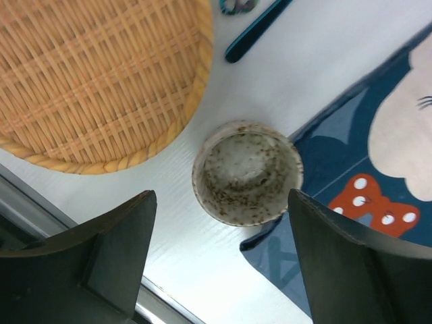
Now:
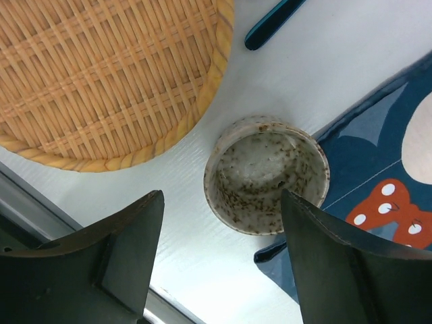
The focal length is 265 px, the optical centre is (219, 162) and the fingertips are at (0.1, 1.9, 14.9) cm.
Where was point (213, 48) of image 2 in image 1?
[196, 62]
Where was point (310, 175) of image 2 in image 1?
[287, 171]
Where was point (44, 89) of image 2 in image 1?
[49, 101]
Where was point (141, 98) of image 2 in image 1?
[135, 107]
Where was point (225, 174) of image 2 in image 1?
[212, 174]
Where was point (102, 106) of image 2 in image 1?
[101, 115]
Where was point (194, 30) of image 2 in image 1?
[180, 47]
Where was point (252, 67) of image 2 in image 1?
[232, 78]
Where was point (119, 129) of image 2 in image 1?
[116, 135]
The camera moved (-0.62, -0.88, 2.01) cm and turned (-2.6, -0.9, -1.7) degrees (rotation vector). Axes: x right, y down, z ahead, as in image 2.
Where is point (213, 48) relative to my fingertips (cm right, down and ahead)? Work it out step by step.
In image 1: (196, 62)
Lens distortion: small
Without the rotation = (196, 62) rotated by (2.6, 0.9, 1.7) degrees = (203, 48)
Shift in x = 203 - 213 = -10 px
Pixels from centre = 203 - 219 = -16 px
Depth = (focal length × move right - pixels from centre × move ahead) / shift = (265 × (-0.62) - (-16) × 2.01) / (-10) = (-164.3 - (-32.16)) / (-10) = -132.14 / (-10) = 13.2 cm
Right of the camera = (x - centre x) × depth / focal length = (213 - 219) × 13.2 / 265 = -0.3 cm
Down from the camera = (y - centre y) × depth / focal length = (48 - 162) × 13.2 / 265 = -5.7 cm
From the fingertips = (right, down, depth) - fingertips = (-0.3, -5.7, 13.2) - (0.1, 1.9, 14.9) = (-0.4, -7.6, -1.7) cm
Is that point where the fingertips would close? no
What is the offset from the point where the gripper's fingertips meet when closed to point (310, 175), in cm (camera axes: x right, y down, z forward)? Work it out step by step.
In image 1: (287, 171)
Lens distortion: small
Without the rotation = (287, 171) rotated by (2.6, 0.9, 1.7) degrees = (291, 161)
Shift in x = 291 - 310 = -19 px
Pixels from centre = 291 - 219 = 72 px
Depth = (focal length × move right - pixels from centre × move ahead) / shift = (265 × (-0.62) - 72 × 2.01) / (-19) = (-164.3 - 144.72) / (-19) = -309.02 / (-19) = 16.3 cm
Right of the camera = (x - centre x) × depth / focal length = (310 - 219) × 16.3 / 265 = 5.6 cm
Down from the camera = (y - centre y) × depth / focal length = (175 - 162) × 16.3 / 265 = 0.8 cm
From the fingertips = (right, down, depth) - fingertips = (5.6, 0.8, 16.3) - (0.1, 1.9, 14.9) = (5.5, -1.1, 1.4) cm
Is that point where the fingertips would close? no
